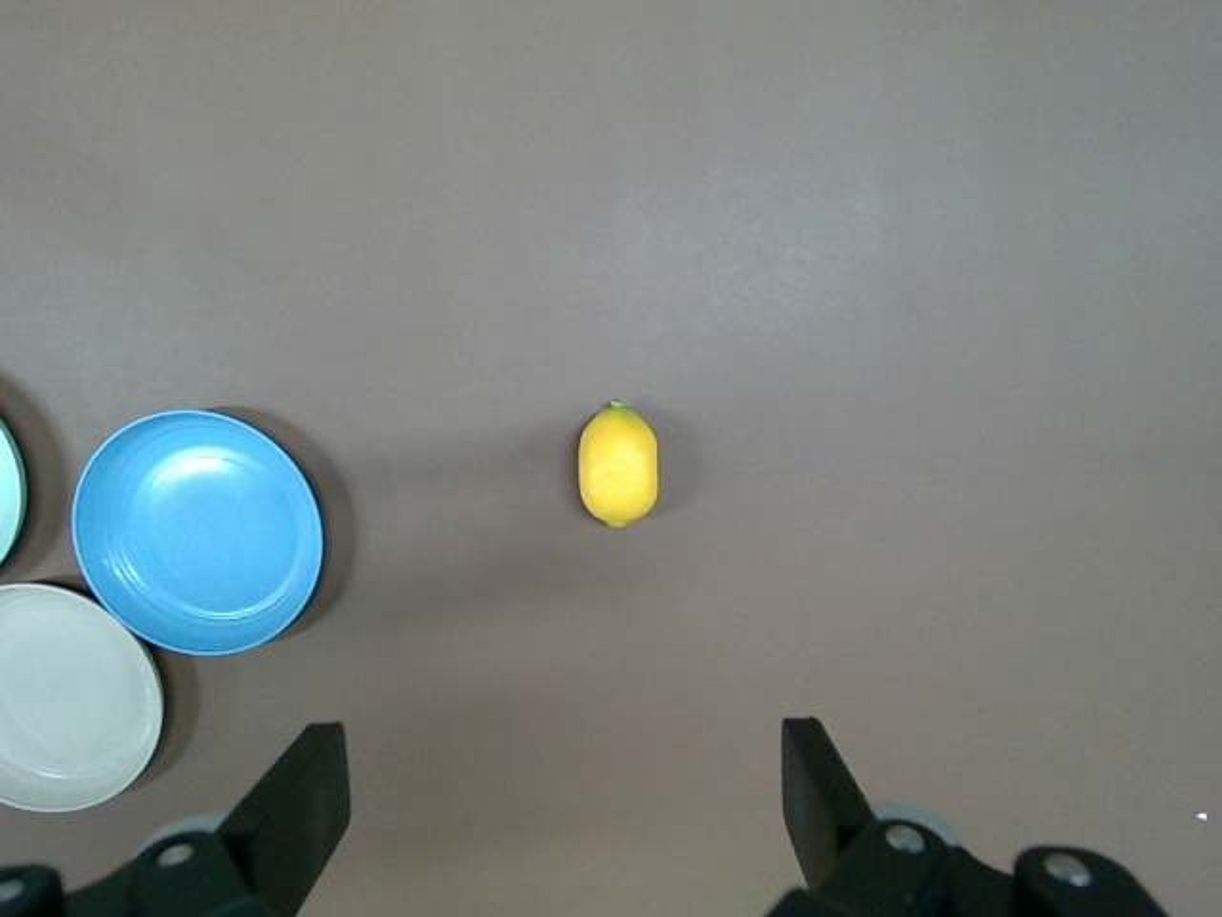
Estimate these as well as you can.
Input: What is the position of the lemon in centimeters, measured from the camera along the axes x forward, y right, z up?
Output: (52.2, 0.1, 0.8)
